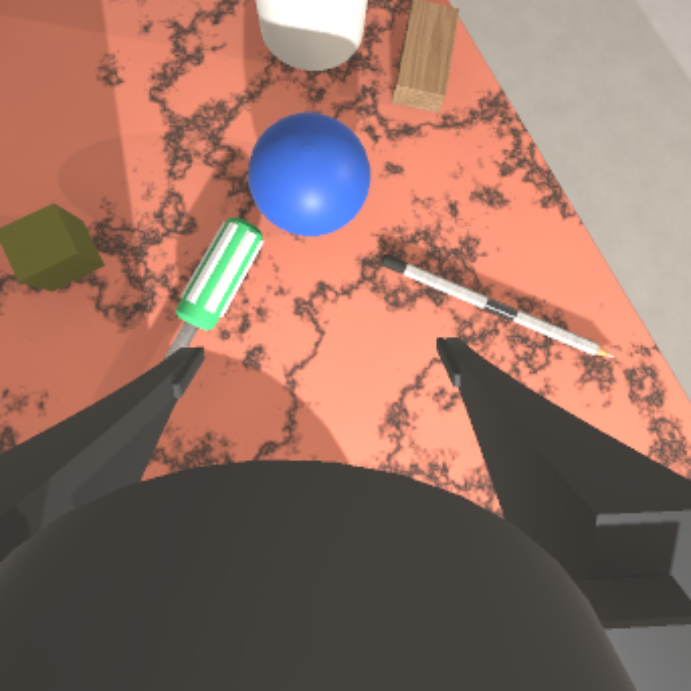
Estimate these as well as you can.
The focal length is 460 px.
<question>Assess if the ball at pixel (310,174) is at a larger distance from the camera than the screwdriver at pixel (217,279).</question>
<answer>No.</answer>
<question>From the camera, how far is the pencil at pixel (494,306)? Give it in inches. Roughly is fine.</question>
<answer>11</answer>
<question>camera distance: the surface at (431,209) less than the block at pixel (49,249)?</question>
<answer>No.</answer>
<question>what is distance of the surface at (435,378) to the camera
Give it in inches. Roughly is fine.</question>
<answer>11</answer>
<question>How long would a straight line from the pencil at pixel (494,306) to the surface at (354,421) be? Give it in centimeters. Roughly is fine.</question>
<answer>10</answer>
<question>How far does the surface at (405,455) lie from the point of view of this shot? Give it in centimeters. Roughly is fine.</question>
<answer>27</answer>
